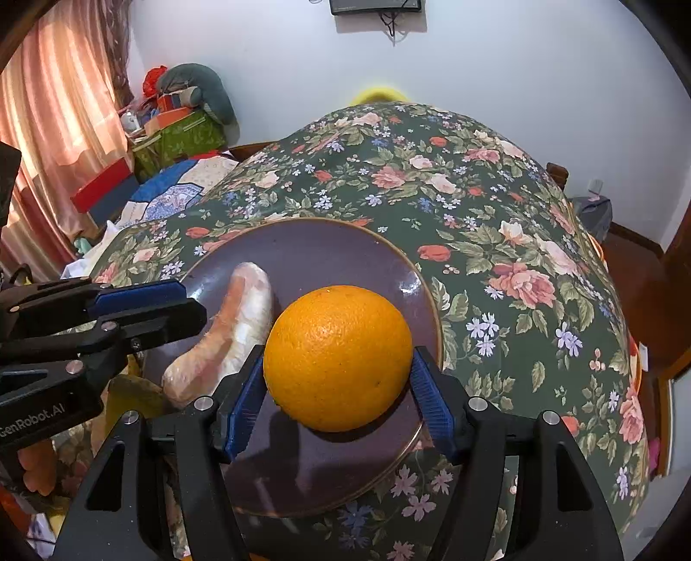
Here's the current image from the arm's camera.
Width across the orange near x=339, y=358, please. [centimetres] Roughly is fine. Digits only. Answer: 6
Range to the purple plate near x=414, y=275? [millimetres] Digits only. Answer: 148
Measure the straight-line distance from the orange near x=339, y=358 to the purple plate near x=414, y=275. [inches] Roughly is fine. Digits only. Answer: 3
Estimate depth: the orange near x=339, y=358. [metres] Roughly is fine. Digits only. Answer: 0.09
